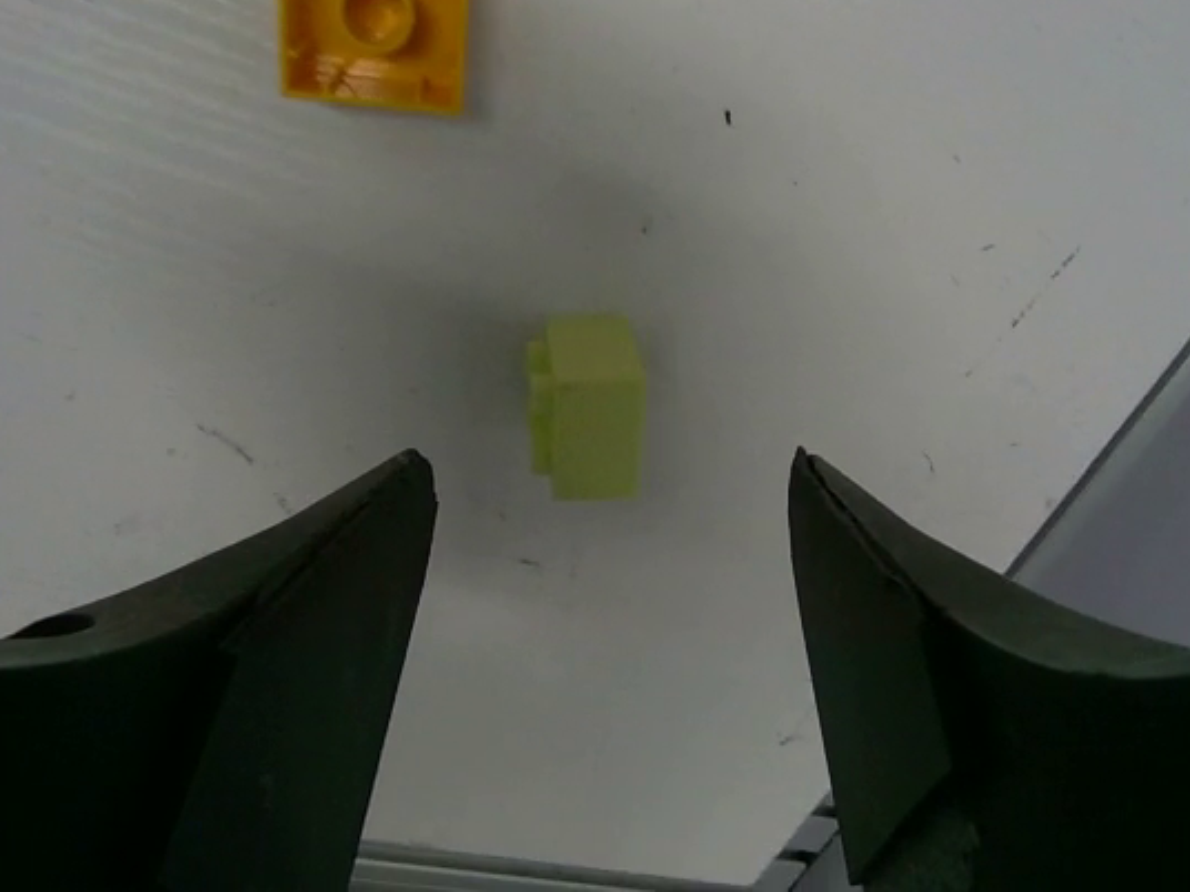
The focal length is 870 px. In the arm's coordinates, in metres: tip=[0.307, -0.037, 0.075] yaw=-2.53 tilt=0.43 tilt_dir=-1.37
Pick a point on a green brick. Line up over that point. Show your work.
Green brick: pixel (585, 360)
Going straight down, the gripper lands at: (579, 348)
Offset right in the picture ≈ 0.000 m
Offset up in the picture ≈ -0.003 m
Picture right, in the arm's axes = (cos(yaw), sin(yaw)) = (cos(-2.53), sin(-2.53)) = (-0.819, -0.574)
Picture up, in the arm's axes = (-sin(yaw), cos(yaw)) = (0.574, -0.819)
Move = offset right × picture right + offset up × picture up = 0.000 × (-0.819, -0.574) + (-0.003) × (0.574, -0.819) = (-0.002, 0.002) m
Goal = tip + move = (0.307, -0.037) + (-0.002, 0.002) = (0.305, -0.035) m
Length of the move = √((-0.002)² + 0.002²) = 0.003 m
Lined up before the move (within 0.02 m)? 0.003 < 0.02, so yes
